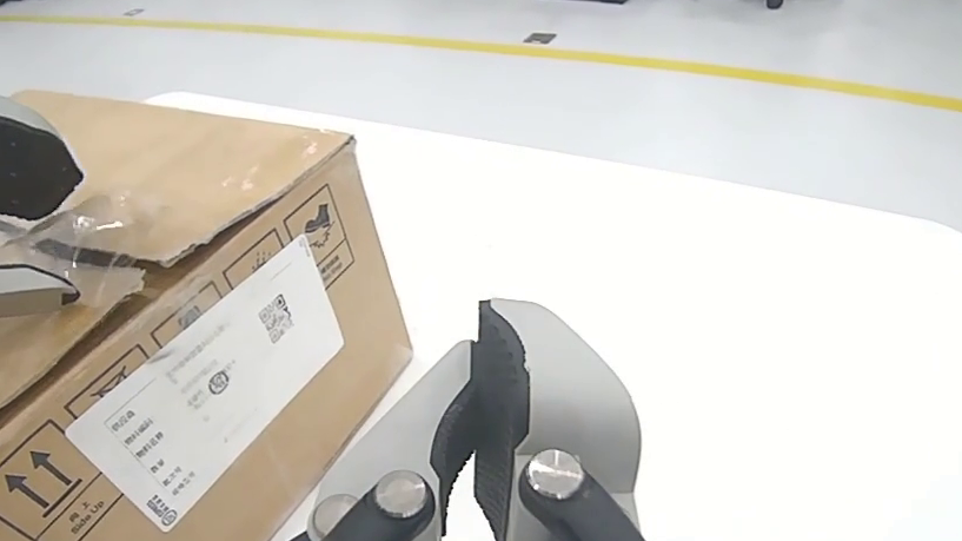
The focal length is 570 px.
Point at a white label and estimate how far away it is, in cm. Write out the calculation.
Location: (163, 437)
Endpoints: (113, 482), (328, 301)
Apparent size = sqrt((328 - 113)^2 + (482 - 301)^2) = 281 px
True size ≈ 12.5 cm
Distance from the camera = focal length * true size / apparent size = 570 * 12.5 / 281 = 25.4 cm
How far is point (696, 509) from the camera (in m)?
0.302
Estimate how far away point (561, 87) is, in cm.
205.0
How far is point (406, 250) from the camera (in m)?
0.482
